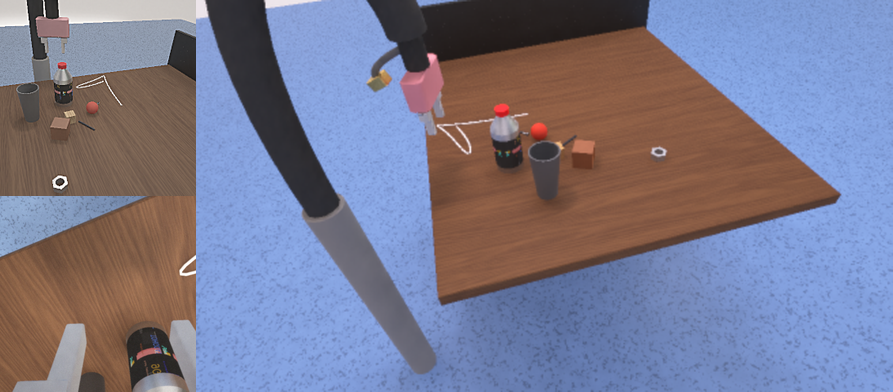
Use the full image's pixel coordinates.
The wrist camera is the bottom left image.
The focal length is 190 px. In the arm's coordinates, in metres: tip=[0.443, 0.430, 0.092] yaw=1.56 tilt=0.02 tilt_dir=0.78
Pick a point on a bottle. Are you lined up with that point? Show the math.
Bottle: at (152, 360)
Spot straight below the gripper: (118, 258)
Offset right in the image ≈ 0.036 m
Offset up in the image ≈ -0.102 m
Image right, in the arm's axes = (cos(yaw), sin(yaw)) = (cos(1.56), sin(1.56)) = (0.011, 1.000)
Image up, in the arm's axes = (-sin(yaw), cos(yaw)) = (-1.000, 0.011)
Move = offset right * image right + offset up * image up = 0.036 * (0.011, 1.000) + (-0.102) * (-1.000, 0.011) = (0.102, 0.035) m
Goal = tip + move = (0.443, 0.430) + (0.102, 0.035) = (0.545, 0.465) m
Distance to move = sqrt(0.102^2 + 0.035^2) = 0.108 m
Lined up (within 0.02 m)? 0.108 >= 0.02, so no
